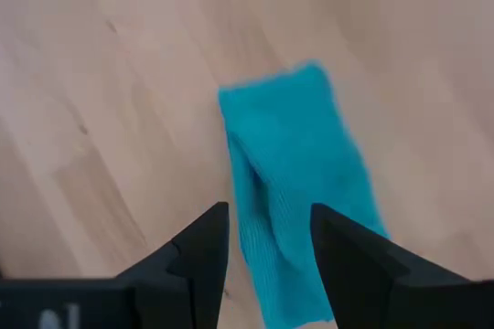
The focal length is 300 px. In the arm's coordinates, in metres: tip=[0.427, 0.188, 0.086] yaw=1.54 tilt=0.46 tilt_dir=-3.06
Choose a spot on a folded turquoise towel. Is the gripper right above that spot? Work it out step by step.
Folded turquoise towel: at (298, 184)
Spot straight below the gripper: (273, 208)
Error right in the picture ≈ 0.015 m
Error up in the picture ≈ 0.014 m
Picture right, in the arm's axes = (cos(yaw), sin(yaw)) = (cos(1.54), sin(1.54)) = (0.031, 1.000)
Picture up, in the arm's axes = (-sin(yaw), cos(yaw)) = (-1.000, 0.031)
Move = error right × picture right + error up × picture up = 0.015 × (0.031, 1.000) + 0.014 × (-1.000, 0.031) = (-0.014, 0.015) m
Goal = tip + move = (0.427, 0.188) + (-0.014, 0.015) = (0.413, 0.203) m
Length of the move = √((-0.014)² + 0.015²) = 0.021 m
Lined up (within 0.02 m)? 0.021 ≥ 0.02, so no
